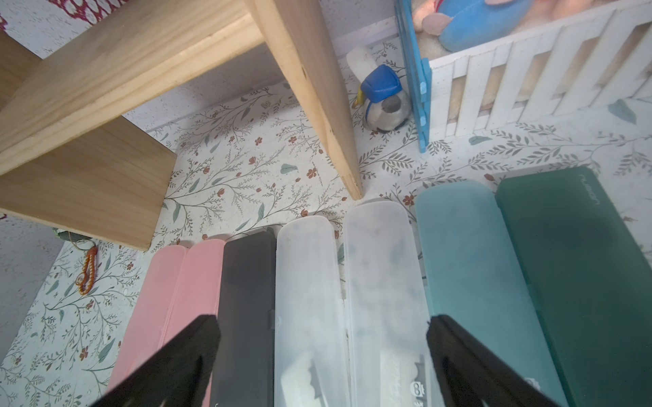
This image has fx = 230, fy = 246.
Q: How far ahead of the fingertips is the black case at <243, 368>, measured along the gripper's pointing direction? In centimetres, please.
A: roughly 7.7 centimetres
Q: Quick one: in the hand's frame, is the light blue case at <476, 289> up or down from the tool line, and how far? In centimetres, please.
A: down 7.5 centimetres
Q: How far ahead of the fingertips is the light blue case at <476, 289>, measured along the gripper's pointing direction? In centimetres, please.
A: roughly 9.2 centimetres
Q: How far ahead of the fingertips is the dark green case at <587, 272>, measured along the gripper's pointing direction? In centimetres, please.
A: roughly 7.2 centimetres
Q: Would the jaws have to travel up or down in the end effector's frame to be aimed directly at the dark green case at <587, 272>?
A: down
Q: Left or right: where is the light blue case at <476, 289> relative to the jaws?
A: right
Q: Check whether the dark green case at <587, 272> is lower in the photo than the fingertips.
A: no
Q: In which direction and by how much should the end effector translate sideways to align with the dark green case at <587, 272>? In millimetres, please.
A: right 201 millimetres
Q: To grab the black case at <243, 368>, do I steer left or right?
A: left
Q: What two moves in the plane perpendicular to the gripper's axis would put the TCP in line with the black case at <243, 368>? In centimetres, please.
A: left 8.5 centimetres and down 16.8 centimetres
